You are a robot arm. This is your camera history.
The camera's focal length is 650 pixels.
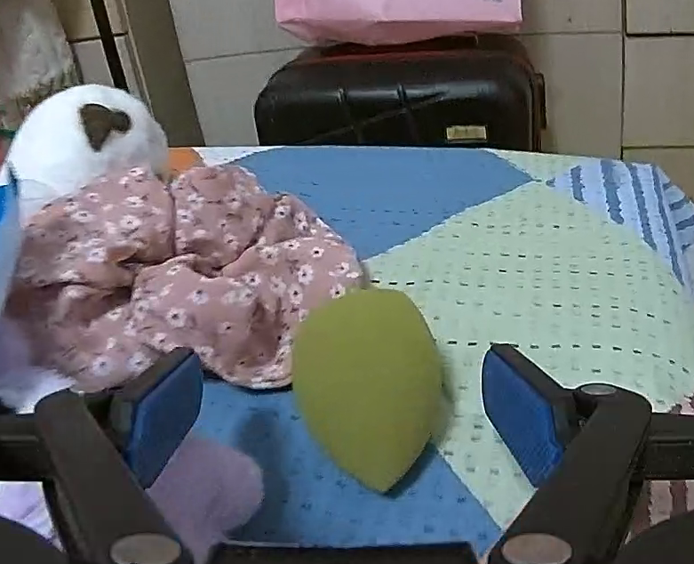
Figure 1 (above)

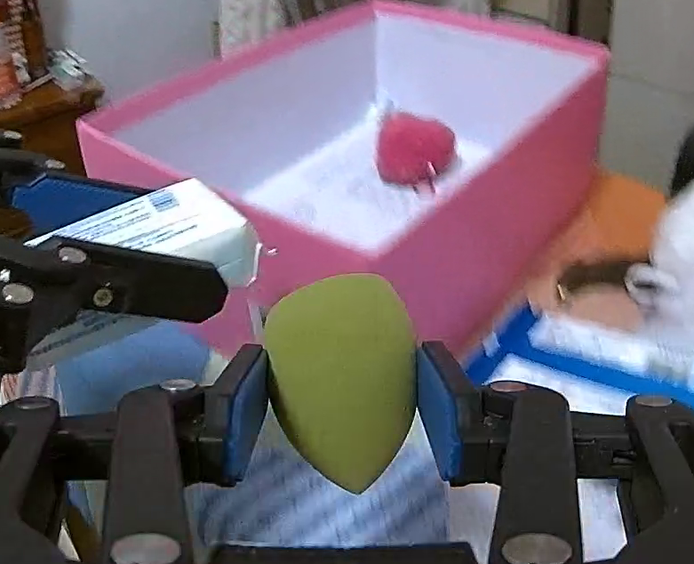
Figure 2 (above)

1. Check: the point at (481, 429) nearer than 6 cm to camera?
no
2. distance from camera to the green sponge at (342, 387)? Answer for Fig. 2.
13.3 cm
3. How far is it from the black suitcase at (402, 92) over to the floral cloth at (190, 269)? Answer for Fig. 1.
61.4 cm
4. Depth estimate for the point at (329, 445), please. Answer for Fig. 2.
13.5 cm
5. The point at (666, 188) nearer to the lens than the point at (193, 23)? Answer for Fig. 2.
yes
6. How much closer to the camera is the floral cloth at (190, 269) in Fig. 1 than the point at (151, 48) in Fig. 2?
132.3 cm
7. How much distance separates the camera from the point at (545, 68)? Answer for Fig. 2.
43.8 cm
